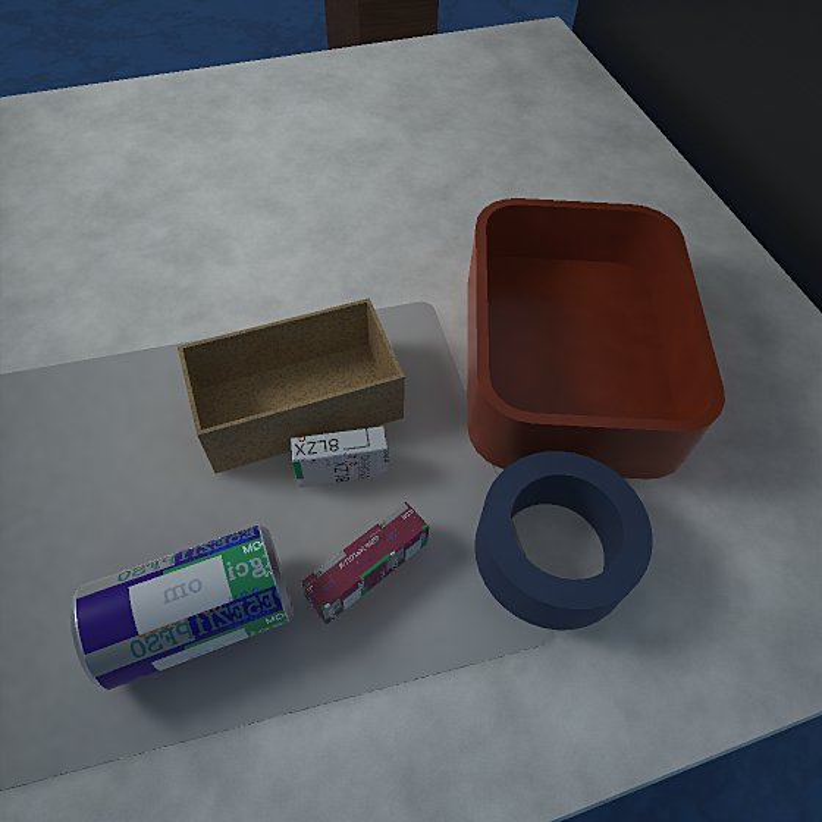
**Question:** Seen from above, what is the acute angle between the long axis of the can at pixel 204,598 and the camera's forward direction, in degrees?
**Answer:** 66 degrees.

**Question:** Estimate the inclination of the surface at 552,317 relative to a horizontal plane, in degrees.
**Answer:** 0 degrees.

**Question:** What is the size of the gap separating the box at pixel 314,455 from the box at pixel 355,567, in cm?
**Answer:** 4 cm.

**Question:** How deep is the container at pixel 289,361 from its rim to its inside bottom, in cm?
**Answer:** 5 cm.

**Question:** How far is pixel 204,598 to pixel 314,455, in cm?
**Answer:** 13 cm.

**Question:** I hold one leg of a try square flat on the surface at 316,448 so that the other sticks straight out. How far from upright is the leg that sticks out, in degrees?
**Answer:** 0 degrees.

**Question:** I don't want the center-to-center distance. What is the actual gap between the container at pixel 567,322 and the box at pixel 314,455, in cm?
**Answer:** 7 cm.

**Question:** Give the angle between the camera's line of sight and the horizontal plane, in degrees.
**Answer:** 56 degrees.

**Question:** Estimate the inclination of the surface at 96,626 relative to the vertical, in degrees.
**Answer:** 78 degrees.

